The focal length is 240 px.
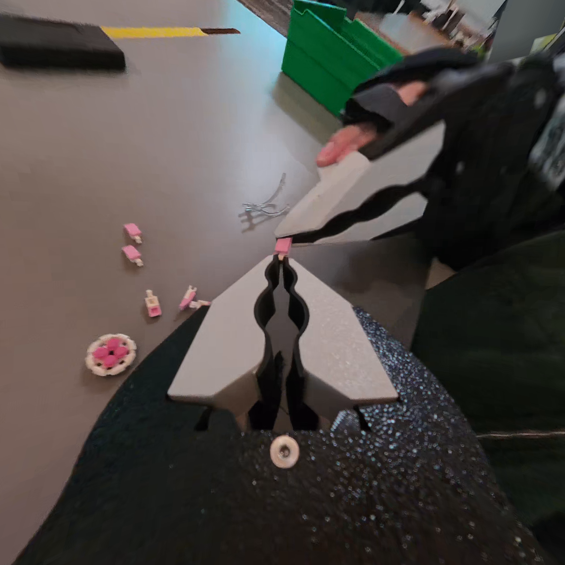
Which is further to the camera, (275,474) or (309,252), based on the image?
(309,252)

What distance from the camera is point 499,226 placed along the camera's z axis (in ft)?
0.785

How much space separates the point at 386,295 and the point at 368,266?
0.043 m

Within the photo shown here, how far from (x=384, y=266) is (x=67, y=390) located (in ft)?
1.109

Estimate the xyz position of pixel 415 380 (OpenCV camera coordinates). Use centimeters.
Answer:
(3.8, 2.8, 6.8)

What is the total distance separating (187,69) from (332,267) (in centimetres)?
39.9

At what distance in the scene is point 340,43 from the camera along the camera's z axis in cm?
42.5

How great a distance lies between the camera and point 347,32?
1.855ft

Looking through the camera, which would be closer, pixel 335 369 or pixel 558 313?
pixel 335 369

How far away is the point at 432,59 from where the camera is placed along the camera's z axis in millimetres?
138

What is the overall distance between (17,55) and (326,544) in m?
0.459

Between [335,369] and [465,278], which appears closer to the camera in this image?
[335,369]

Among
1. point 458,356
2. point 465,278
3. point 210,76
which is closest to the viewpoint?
point 458,356

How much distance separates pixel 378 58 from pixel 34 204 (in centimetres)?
71.2

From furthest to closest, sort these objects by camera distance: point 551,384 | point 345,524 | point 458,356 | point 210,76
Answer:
point 210,76 → point 458,356 → point 551,384 → point 345,524

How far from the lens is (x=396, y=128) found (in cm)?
11.9

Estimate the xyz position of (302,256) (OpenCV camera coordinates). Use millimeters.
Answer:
(24, -30, 284)

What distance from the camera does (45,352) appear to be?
0.524 ft

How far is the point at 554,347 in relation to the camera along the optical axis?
17.8cm

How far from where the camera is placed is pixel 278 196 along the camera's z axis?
12.60 inches

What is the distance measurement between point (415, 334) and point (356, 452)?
27.9 centimetres

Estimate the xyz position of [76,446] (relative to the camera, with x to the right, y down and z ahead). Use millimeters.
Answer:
(-123, 99, 144)

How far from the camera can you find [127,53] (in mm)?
351
